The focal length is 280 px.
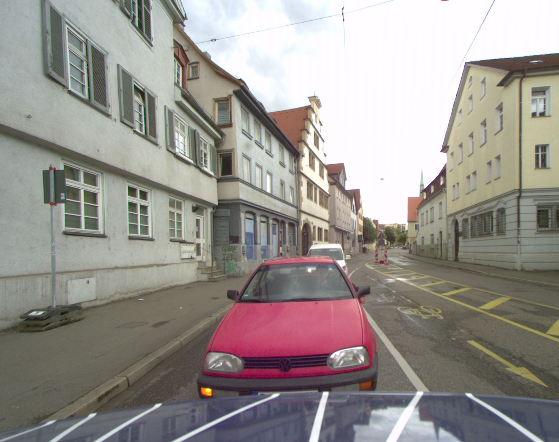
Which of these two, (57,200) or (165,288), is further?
(165,288)

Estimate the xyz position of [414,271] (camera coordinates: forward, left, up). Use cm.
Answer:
(1686, -891, -324)

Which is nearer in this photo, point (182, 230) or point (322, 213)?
point (182, 230)

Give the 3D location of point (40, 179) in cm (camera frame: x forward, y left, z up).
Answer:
(612, 430, 72)

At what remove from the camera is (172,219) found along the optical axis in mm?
11452

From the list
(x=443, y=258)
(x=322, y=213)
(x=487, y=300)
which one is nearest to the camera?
(x=487, y=300)

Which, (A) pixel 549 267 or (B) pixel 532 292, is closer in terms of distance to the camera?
(B) pixel 532 292

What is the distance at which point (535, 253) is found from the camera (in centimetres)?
1311

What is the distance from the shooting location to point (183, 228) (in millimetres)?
12097

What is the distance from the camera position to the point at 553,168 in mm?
13172

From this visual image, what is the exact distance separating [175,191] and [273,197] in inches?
347

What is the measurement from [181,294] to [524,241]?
17.2 meters

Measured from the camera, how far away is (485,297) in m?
7.66

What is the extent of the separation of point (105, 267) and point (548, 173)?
20.0 metres

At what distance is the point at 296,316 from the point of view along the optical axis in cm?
301

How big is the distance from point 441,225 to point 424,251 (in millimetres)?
8657

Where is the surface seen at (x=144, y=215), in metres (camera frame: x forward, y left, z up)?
(9.96, 4.20, 0.10)

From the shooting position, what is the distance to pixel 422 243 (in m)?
36.4

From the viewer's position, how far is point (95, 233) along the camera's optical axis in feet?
26.3

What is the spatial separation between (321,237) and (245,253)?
17.5 m

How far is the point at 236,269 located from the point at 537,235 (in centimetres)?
1645

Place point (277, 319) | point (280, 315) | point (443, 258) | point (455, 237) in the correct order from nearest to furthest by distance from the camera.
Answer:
point (277, 319) → point (280, 315) → point (455, 237) → point (443, 258)

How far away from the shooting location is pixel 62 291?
6701 mm
